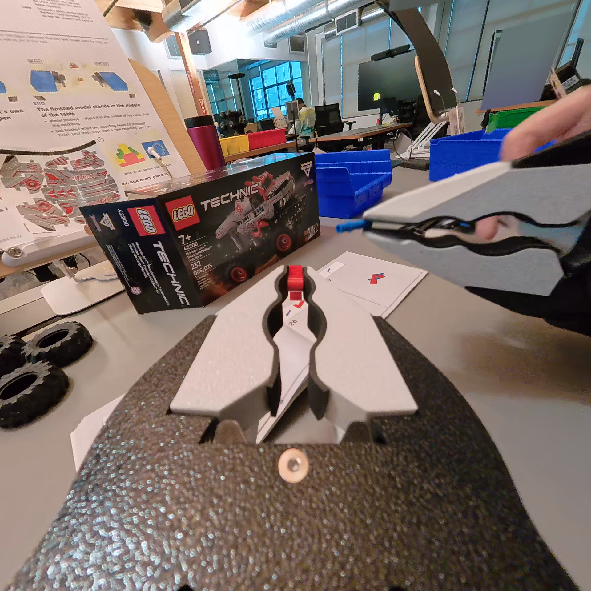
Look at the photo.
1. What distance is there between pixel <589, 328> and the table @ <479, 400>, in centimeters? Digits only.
7.7
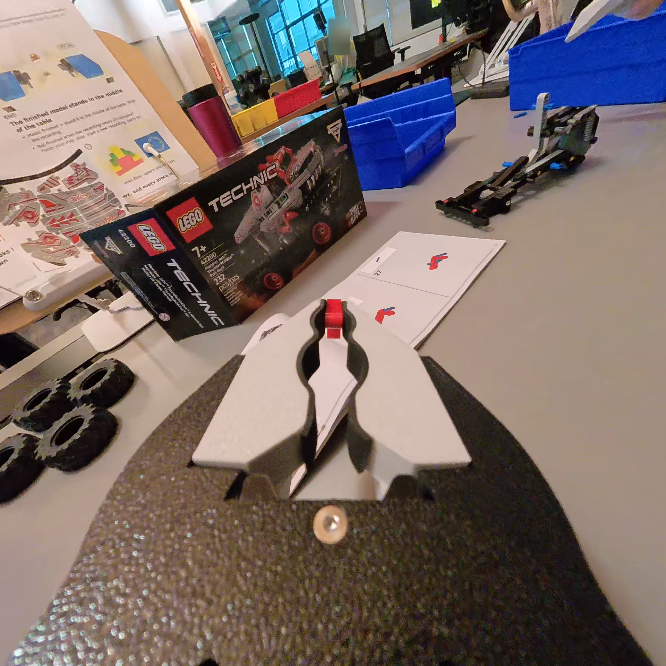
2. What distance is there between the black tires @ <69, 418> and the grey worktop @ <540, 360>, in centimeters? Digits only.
39.0
